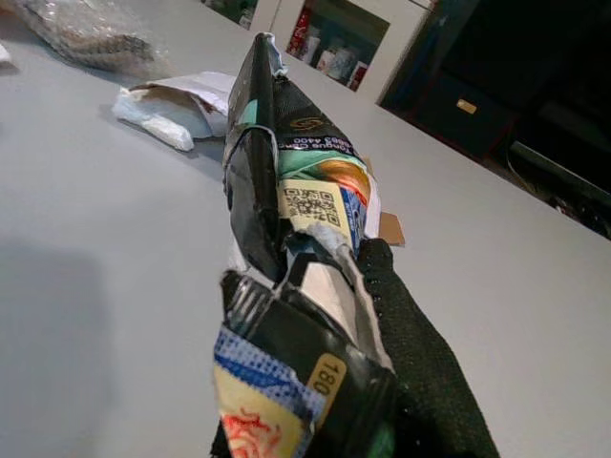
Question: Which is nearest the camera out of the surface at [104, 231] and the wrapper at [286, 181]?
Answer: the wrapper at [286, 181]

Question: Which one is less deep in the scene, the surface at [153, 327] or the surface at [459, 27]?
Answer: the surface at [153, 327]

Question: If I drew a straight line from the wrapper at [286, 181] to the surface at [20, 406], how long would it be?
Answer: 13.0 cm

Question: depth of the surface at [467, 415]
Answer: 6.0 cm

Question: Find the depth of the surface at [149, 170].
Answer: 26.5 cm

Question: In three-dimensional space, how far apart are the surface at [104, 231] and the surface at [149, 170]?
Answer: 7.1 cm

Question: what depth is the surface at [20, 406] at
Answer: 13.2 cm

